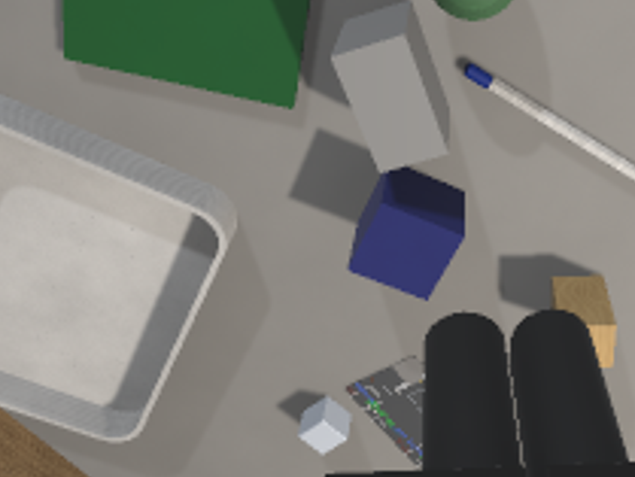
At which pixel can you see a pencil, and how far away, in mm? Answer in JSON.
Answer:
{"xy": [569, 132], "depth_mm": 366}

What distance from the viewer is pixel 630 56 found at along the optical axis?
1.134 feet

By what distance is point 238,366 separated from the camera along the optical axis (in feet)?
1.630

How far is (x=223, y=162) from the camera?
41.6cm

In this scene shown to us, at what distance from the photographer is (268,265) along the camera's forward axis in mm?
450

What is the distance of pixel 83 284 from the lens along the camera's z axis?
0.473 metres

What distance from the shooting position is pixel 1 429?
1.713 metres

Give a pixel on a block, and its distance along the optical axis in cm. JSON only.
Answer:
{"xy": [393, 86], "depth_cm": 32.4}

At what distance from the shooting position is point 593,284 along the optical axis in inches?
16.23

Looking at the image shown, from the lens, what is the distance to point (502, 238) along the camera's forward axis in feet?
1.361
